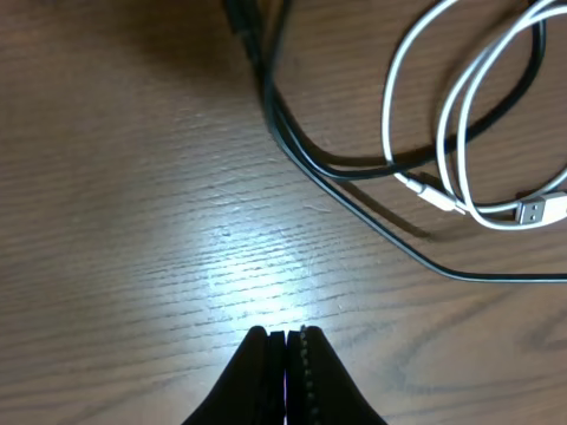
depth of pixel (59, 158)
6.2 inches
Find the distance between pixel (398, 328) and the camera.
8.6 inches
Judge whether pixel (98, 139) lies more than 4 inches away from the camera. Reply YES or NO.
YES
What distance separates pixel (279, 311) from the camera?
7.9 inches
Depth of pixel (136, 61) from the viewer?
5.9 inches
